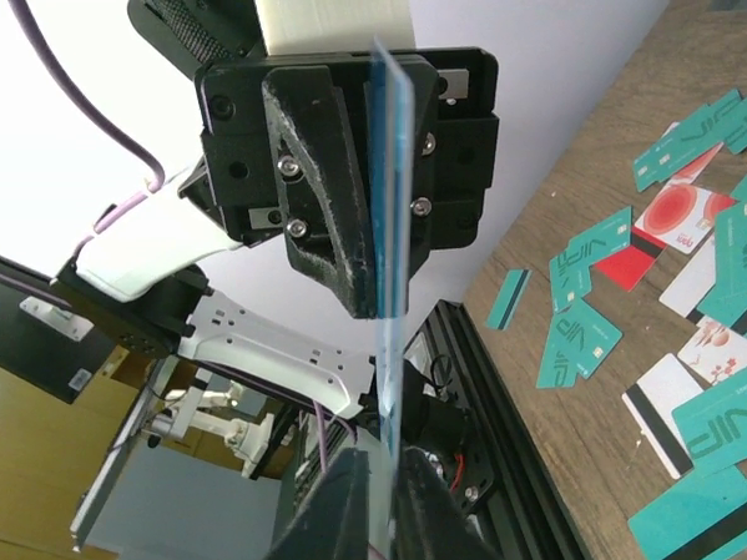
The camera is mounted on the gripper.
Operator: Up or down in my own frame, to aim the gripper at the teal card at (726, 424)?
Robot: down
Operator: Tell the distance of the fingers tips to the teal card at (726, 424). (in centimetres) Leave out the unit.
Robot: 32.5
